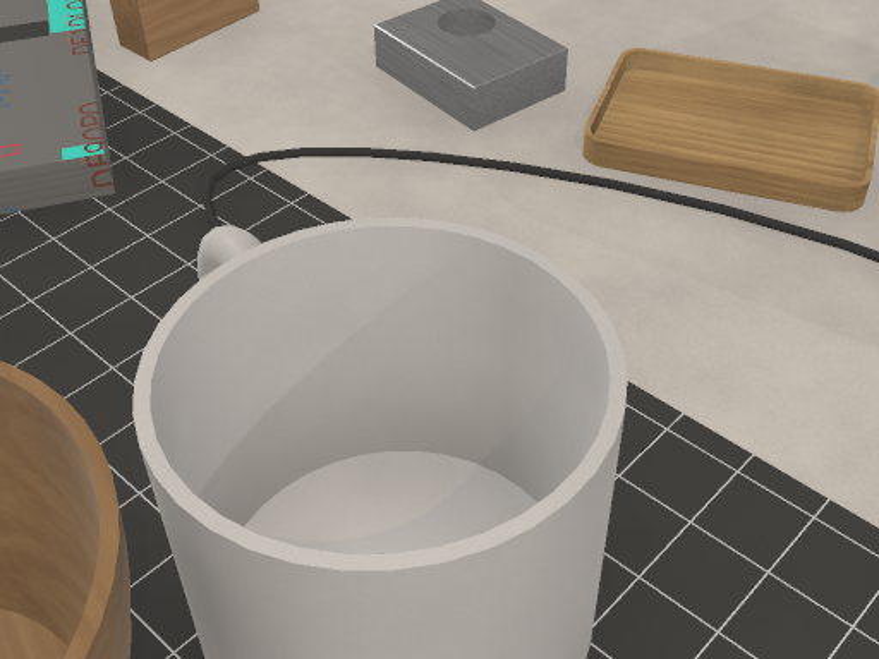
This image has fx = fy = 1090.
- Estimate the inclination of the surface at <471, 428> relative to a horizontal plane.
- 90 degrees
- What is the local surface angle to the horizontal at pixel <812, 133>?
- 0 degrees
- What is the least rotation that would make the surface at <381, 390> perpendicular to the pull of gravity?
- 90 degrees
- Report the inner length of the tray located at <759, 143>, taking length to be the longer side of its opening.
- 9.1 cm
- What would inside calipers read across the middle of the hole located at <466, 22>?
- 2.2 cm
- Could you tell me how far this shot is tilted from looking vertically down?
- 47 degrees
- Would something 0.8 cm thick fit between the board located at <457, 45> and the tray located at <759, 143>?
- Yes
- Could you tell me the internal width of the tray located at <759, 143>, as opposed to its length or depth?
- 6.4 cm
